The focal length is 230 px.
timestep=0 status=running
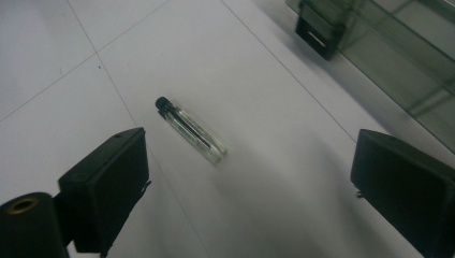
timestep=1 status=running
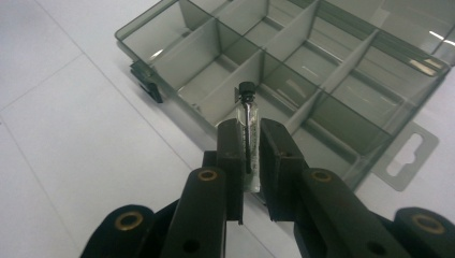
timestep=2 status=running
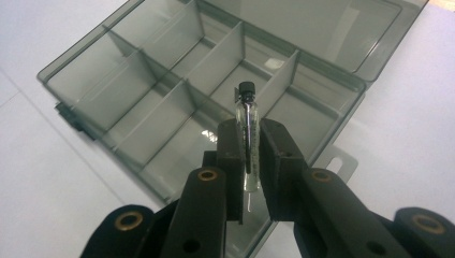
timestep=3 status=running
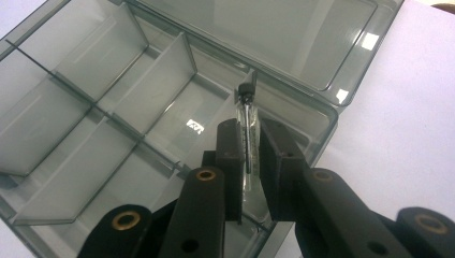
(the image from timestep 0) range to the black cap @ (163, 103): 0.136 meters
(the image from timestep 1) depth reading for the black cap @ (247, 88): 0.098 meters
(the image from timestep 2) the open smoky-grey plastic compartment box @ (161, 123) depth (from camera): 0.163 meters
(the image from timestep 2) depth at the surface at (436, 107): 0.174 meters
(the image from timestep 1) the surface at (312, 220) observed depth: 0.060 meters
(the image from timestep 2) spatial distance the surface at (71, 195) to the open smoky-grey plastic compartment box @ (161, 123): 0.092 meters
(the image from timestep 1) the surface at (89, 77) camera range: 0.219 meters
